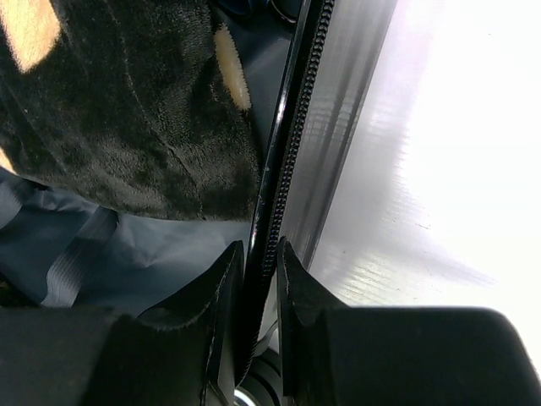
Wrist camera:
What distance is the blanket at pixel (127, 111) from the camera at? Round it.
Relative to the camera, the blanket at pixel (127, 111) sits at a depth of 21 cm.
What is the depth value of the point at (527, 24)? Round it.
Along the camera's viewing axis, the point at (527, 24) is 16 cm out.
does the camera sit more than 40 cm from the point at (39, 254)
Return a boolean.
False
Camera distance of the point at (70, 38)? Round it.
From the viewpoint of this photo, the point at (70, 38) is 21 cm away.
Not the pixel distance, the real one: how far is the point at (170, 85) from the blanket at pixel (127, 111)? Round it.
A string stretched from the point at (170, 85) to the blanket at pixel (127, 111) would measure 4 cm.
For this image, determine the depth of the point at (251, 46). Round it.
In camera coordinates, the point at (251, 46) has a depth of 20 cm.
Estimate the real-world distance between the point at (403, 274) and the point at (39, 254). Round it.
The segment joining the point at (403, 274) and the point at (39, 254) has a length of 25 cm.
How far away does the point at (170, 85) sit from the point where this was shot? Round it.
The distance from the camera to the point at (170, 85) comes out to 20 cm.
